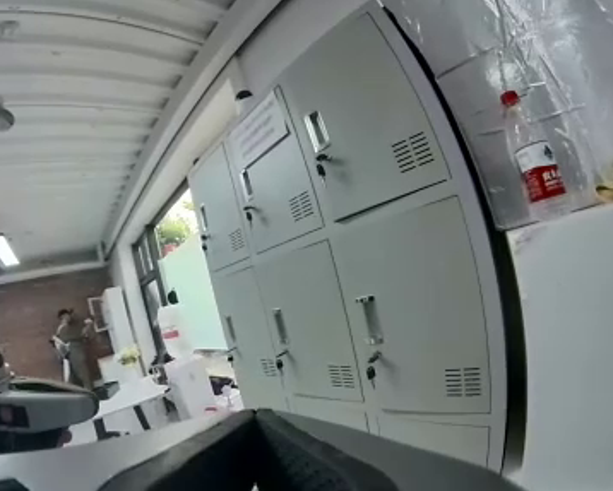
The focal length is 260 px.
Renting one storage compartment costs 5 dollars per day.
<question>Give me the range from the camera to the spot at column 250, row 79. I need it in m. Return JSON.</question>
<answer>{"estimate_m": 1.42}</answer>
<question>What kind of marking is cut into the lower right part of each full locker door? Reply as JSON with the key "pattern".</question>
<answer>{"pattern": "rows of short horizontal vent slots"}</answer>
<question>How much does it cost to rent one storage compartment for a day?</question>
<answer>It costs 5 dollars per day.</answer>
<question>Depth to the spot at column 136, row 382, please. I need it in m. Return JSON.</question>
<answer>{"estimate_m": 1.63}</answer>
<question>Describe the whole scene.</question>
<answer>A tilted view of an indoor room shows a bank of grey metal cabinets with keys hanging from the doors. A clear plastic bottle with a red cap stands on a white surface at the right, and a figure is near a brick wall in the left background. A window and a white ridged ceiling are also visible, with the dark gripper at the bottom.</answer>
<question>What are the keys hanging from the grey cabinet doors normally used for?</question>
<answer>They are used to lock and unlock the doors.</answer>
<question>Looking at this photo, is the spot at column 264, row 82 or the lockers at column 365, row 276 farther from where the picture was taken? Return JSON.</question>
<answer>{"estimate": "spot at column 264, row 82"}</answer>
